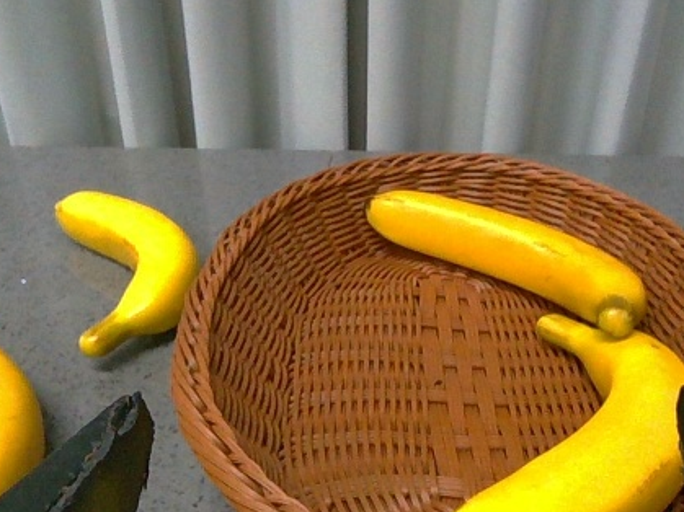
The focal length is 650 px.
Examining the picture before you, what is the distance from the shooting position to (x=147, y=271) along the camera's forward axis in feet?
1.248

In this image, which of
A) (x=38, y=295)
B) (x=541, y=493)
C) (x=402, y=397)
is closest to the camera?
(x=541, y=493)

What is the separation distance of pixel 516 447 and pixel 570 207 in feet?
0.580

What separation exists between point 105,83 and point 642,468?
0.608m

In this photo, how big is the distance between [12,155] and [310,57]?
309 mm

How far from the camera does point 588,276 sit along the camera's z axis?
339mm

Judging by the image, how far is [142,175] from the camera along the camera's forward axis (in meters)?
0.594

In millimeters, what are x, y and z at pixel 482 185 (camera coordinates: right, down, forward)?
(93, -47, 434)

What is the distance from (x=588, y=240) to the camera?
395mm

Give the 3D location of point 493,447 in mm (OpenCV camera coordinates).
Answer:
(68, 86, 288)

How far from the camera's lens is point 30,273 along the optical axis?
0.442 metres

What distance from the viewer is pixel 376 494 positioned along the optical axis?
0.872ft

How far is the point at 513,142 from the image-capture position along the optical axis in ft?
2.126

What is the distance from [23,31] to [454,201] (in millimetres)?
446

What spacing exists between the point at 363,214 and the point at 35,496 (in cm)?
36.1

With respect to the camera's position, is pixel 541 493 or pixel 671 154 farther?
pixel 671 154

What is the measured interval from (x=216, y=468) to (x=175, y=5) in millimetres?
519

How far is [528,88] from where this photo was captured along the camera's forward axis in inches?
24.47

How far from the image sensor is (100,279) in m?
0.433

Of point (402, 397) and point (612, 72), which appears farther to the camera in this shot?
point (612, 72)

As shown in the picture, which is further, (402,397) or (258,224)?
(258,224)

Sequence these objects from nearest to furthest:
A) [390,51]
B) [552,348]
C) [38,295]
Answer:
[552,348], [38,295], [390,51]

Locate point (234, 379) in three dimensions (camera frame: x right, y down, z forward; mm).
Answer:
(-48, 55, 287)
